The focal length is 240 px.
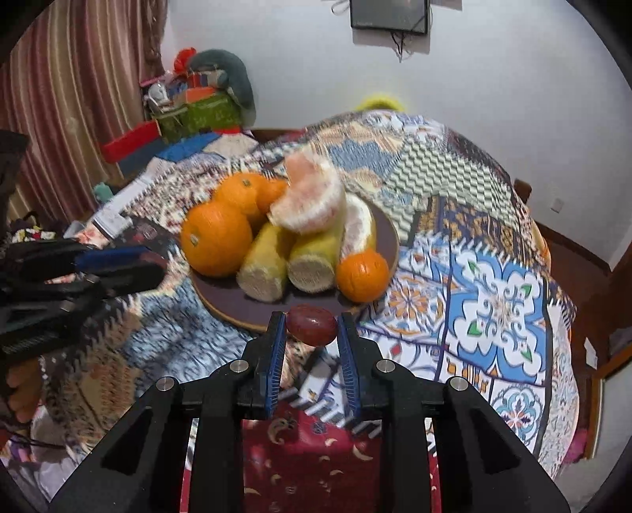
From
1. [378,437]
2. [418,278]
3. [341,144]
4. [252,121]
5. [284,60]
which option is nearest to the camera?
[378,437]

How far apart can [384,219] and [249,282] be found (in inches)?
5.46

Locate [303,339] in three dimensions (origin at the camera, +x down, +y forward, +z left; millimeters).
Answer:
(38, 116, 3)

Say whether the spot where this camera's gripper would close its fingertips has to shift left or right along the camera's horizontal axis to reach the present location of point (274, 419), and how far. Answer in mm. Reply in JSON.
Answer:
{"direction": "left", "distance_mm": 22}

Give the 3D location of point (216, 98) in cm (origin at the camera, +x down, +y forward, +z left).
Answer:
(-105.3, 124.1, 59.4)

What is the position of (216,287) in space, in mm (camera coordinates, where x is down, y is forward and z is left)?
(22, 195, 77)

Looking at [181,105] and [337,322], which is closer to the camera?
[337,322]

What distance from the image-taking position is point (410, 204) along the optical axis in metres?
0.308

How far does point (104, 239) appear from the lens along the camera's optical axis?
28.2 centimetres

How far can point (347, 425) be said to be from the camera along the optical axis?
0.392 ft

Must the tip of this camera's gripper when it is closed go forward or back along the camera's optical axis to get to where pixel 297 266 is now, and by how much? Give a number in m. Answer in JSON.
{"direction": "forward", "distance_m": 0.041}

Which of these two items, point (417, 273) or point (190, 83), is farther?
point (190, 83)

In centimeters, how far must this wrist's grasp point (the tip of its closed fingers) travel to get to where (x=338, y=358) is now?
4.3

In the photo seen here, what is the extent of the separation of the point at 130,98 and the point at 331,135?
1704 millimetres

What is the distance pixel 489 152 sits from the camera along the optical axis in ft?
3.242

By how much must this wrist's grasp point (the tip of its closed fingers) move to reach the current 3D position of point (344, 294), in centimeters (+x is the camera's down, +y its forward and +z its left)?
(-1.4, 3.8, -2.3)

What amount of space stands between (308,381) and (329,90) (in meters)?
1.504

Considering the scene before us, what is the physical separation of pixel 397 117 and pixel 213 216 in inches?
20.15

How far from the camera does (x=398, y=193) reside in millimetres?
336

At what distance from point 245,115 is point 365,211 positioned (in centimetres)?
171.1

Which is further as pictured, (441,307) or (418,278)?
(418,278)

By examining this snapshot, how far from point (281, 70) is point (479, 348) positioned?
164.9 cm

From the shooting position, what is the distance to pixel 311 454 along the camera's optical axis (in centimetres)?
10.8

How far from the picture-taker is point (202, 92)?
1153 mm

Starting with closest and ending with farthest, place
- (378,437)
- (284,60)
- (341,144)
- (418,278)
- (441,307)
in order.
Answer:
(378,437) → (441,307) → (418,278) → (341,144) → (284,60)

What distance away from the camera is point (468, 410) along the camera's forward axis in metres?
0.051

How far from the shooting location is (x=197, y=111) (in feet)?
3.839
